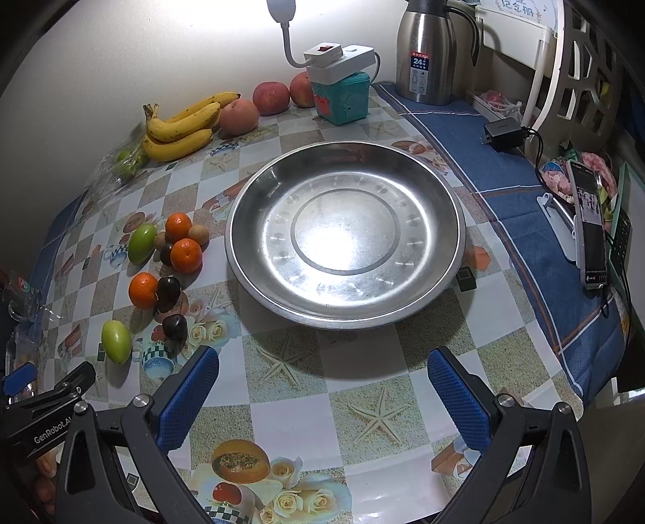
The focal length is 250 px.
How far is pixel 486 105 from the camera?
0.38 m

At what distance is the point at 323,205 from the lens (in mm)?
270

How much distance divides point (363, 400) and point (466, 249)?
17.7 centimetres

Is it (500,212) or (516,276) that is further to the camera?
(500,212)

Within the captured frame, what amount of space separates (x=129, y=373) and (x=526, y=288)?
43.9 centimetres

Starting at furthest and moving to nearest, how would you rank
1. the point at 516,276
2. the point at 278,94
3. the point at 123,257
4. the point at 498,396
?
the point at 278,94, the point at 123,257, the point at 516,276, the point at 498,396

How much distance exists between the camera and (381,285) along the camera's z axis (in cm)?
21.7

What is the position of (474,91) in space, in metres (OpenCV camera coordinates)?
(0.393, -0.476, 0.406)

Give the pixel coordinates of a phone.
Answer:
[591,226]

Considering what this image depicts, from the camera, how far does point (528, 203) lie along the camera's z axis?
0.24 meters

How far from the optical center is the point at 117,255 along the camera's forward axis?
0.28 metres

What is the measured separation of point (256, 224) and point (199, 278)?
0.281 feet

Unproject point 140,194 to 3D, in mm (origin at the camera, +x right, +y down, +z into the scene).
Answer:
(-328, -151, 343)

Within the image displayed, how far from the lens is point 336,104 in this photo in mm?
314

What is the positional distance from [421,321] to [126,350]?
0.30 meters

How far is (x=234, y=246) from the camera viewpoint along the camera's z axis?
8.64 inches

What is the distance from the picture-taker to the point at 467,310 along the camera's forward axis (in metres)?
0.20

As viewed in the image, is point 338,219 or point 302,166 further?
point 302,166

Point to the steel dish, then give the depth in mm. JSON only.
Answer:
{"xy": [258, 226], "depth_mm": 257}
